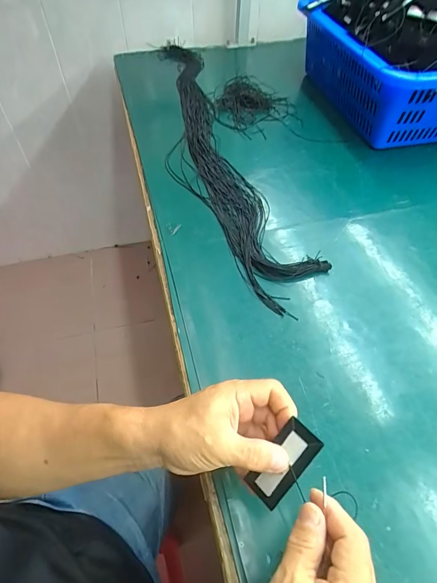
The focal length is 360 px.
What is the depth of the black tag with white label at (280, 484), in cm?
30.6
